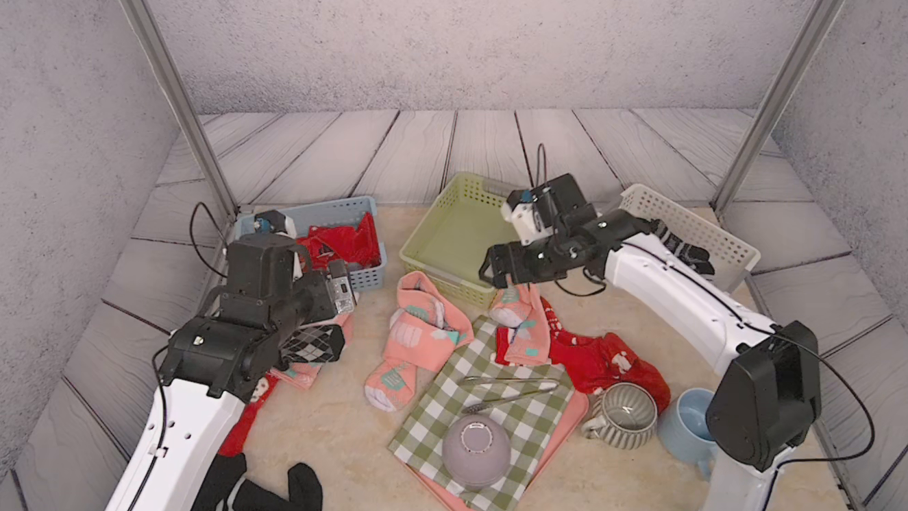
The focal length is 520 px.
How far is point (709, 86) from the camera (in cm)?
104.0
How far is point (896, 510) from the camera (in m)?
0.795
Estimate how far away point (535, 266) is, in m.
0.762
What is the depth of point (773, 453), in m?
0.501
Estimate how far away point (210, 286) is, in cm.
114.3
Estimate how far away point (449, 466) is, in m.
0.829
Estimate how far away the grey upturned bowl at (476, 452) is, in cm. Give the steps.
True size ~ 11.5 cm
Opposite edges: (441, 452), (512, 452)
Size in pixels = 512 - 441 = 71 px
Distance = focal length * true size / size in pixels = 520 * 11.5 / 71 = 84.2 cm
